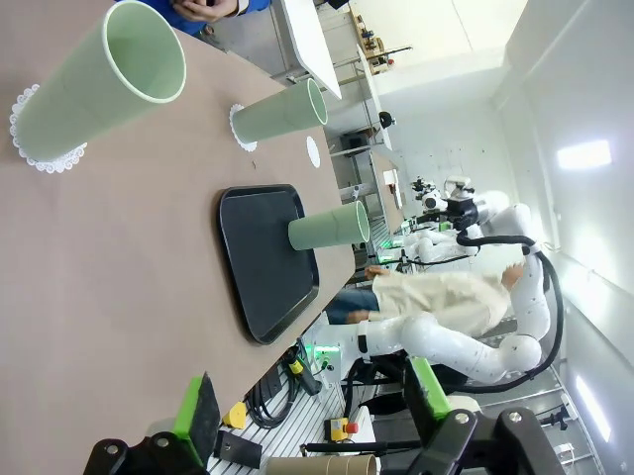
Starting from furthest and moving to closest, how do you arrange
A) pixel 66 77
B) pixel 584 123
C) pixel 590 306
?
pixel 590 306 > pixel 584 123 > pixel 66 77

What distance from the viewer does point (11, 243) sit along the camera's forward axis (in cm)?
22.0

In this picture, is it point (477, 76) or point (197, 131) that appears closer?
point (197, 131)

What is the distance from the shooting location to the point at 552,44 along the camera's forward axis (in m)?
2.209

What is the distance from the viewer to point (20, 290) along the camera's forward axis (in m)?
0.222

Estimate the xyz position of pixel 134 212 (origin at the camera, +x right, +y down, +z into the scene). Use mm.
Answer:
(-199, -36, 368)

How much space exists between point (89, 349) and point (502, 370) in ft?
3.269

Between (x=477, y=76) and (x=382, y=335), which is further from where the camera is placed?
(x=477, y=76)

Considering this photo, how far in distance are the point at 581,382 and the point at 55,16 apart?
160.61 inches

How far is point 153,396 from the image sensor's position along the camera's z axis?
337 millimetres

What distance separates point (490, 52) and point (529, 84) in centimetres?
80.0

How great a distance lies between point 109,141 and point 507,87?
15.108 feet

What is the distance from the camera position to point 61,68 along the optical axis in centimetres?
18.7

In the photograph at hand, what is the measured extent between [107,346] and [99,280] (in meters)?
0.065

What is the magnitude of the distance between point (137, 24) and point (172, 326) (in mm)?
322

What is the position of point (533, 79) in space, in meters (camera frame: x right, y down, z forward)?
(2.245, -1.671, 2.886)

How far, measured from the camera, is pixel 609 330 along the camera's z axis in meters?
2.086

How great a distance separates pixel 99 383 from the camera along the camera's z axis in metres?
0.279

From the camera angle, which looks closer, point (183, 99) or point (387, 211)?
point (183, 99)

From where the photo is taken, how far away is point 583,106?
2.064 metres

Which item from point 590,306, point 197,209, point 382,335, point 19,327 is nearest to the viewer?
point 19,327

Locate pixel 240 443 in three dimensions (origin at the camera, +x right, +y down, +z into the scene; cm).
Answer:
(-14.6, 40.6, 64.2)

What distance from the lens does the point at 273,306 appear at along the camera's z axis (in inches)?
25.10
